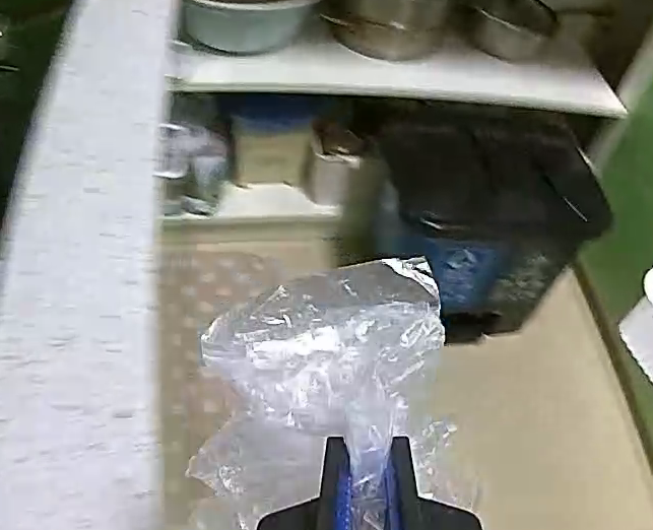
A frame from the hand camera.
The spot at (446,47) closer than 3000 mm to the lens? Return JSON. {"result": true}
The spot at (318,348) closer than 300 mm to the lens? Return JSON. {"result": true}
The spot at (512,230) closer than 2000 mm to the lens? Return JSON. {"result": true}
The spot at (463,407) closer than 2000 mm to the lens? Return JSON. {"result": true}
The spot at (549,349) closer than 630 mm to the lens? Return JSON. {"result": false}
The spot at (198,191) closer than 500 mm to the lens? Return JSON. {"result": false}
The spot at (374,359) is how far from the camera? Measure in mm. Return JSON. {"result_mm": 132}
